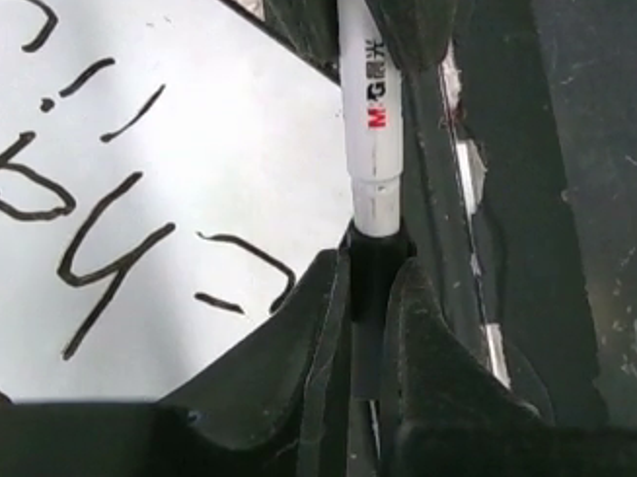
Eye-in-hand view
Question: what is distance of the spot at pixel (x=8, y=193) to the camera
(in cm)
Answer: 25.1

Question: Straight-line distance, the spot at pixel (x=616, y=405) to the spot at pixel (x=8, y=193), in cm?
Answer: 31.4

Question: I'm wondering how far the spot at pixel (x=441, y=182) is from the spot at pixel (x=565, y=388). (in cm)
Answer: 12.6

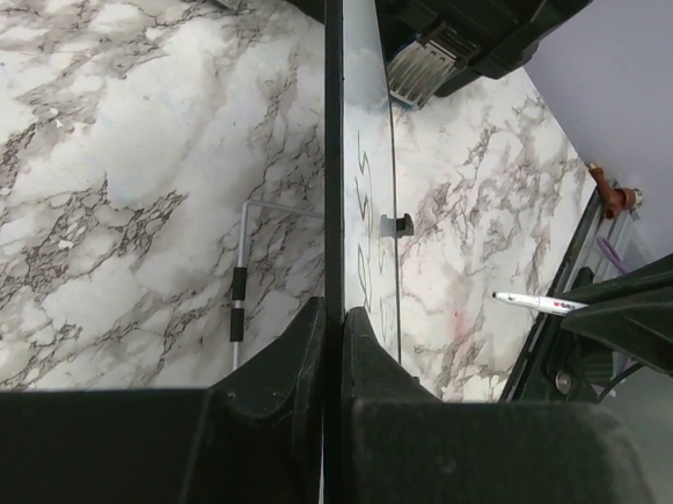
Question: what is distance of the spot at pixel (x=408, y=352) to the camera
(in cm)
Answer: 44.5

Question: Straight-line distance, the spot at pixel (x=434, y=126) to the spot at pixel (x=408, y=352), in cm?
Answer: 27.2

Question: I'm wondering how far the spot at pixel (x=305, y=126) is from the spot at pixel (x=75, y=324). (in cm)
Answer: 25.9

